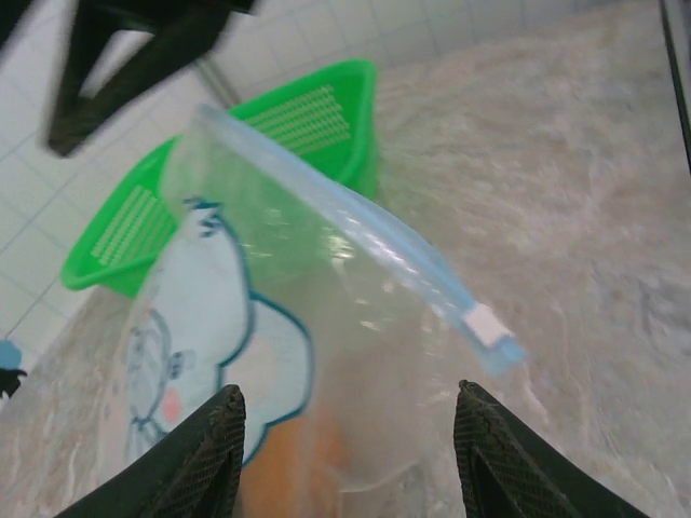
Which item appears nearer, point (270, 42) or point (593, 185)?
point (593, 185)

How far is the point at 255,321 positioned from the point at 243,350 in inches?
0.52

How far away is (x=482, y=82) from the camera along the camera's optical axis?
511 mm

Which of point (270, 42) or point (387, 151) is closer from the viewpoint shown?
point (387, 151)

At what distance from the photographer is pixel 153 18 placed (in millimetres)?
154

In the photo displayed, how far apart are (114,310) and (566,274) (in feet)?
1.745

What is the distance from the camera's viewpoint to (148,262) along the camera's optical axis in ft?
1.286

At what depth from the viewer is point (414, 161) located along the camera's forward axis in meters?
0.468

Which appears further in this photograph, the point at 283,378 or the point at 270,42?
the point at 270,42

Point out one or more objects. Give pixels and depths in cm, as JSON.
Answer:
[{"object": "white slider", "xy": [486, 324], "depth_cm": 14.5}]

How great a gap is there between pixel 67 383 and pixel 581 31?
730 mm

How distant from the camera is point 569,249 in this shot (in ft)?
1.011

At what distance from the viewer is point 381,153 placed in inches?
20.01

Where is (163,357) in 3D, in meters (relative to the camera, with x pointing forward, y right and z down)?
(0.194, -0.083, 0.044)

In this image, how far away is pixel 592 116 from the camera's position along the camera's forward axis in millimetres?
387

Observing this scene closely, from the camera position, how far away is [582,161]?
357mm

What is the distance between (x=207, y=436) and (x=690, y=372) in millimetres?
262

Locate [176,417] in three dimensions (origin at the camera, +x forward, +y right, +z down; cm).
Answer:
(18.0, -7.2, 6.7)
